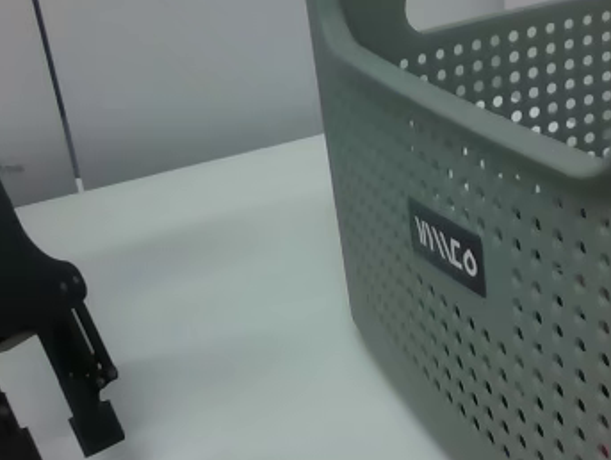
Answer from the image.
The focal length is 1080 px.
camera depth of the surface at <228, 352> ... 0.529 m
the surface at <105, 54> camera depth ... 0.788 m
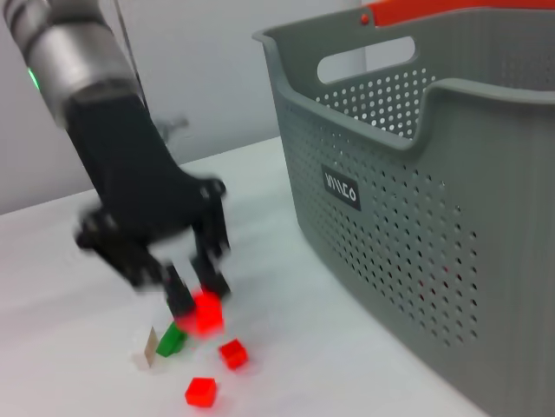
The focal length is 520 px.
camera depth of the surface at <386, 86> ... 0.553 m
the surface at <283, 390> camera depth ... 0.355 m
